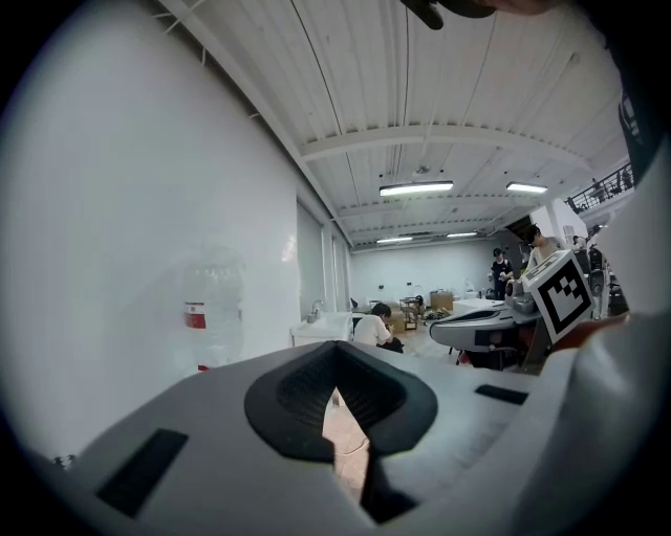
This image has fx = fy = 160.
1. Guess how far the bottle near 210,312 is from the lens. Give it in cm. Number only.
50.4
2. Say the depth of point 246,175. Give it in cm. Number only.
103.5
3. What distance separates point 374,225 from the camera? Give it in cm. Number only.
438.9
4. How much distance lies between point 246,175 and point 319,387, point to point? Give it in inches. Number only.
54.6
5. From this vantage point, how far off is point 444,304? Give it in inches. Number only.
174.8
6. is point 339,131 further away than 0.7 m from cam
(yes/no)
Yes.
